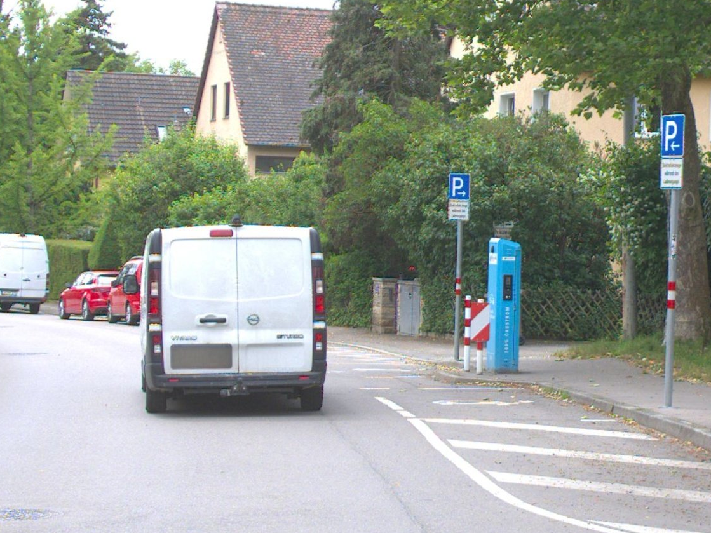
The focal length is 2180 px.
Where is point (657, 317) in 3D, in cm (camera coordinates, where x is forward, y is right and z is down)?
(3595, 499, 85)

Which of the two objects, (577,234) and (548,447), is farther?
(577,234)

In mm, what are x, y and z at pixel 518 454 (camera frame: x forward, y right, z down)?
(18241, 1371, 1567)

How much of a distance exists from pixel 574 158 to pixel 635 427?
858 inches

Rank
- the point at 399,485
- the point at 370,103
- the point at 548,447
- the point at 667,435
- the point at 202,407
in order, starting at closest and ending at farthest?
the point at 399,485 < the point at 548,447 < the point at 667,435 < the point at 202,407 < the point at 370,103

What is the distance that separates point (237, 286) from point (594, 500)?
291 inches

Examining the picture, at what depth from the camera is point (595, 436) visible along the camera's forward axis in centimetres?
2021

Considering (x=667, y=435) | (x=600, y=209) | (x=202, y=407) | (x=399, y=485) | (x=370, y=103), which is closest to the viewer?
(x=399, y=485)

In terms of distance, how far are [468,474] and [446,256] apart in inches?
1090

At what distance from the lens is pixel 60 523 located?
515 inches

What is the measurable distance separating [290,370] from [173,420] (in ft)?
4.10

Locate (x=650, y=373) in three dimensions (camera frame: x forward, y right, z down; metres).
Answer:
(28.73, 3.91, 1.40)

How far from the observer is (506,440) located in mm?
19677

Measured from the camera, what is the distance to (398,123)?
45.8 meters

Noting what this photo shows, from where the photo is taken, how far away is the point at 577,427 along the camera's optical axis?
2096 centimetres

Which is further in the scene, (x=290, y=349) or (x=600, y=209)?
(x=600, y=209)

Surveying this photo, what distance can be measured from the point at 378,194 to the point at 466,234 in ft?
12.0

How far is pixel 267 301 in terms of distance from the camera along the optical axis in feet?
70.3

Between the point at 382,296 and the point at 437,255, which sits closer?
the point at 437,255

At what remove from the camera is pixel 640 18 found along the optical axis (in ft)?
95.0

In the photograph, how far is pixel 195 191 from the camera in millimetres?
71194

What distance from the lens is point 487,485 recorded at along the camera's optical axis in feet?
51.4

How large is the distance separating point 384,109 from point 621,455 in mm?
28755
